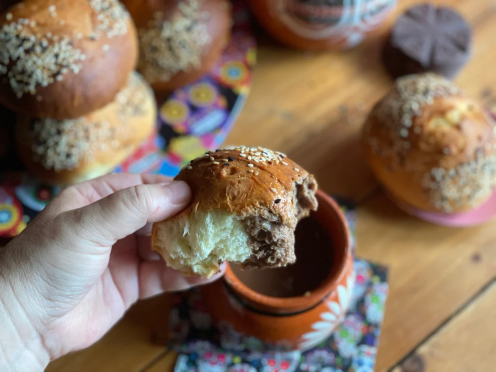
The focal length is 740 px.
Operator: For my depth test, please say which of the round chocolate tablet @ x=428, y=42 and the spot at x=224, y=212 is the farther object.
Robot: round chocolate tablet @ x=428, y=42
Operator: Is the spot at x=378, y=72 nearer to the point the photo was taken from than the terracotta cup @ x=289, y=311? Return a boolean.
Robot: False
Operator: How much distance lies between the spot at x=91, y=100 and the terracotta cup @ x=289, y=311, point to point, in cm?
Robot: 20
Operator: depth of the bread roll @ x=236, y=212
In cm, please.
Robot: 38
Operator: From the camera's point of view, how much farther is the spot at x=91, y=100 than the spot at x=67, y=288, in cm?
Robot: 8
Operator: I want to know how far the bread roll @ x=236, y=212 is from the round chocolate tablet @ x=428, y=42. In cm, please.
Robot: 31
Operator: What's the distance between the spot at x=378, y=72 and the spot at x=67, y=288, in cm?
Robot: 36
